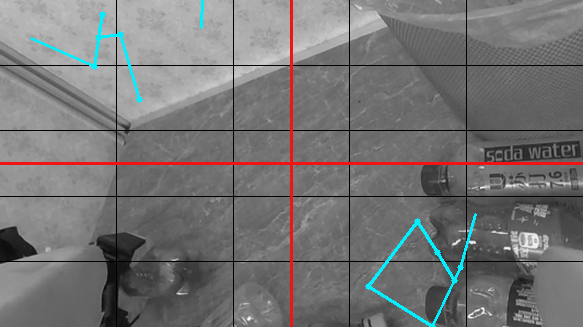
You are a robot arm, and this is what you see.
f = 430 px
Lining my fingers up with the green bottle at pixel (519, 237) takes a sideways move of 15 cm to the right.
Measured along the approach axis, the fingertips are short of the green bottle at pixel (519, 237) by 18 cm.
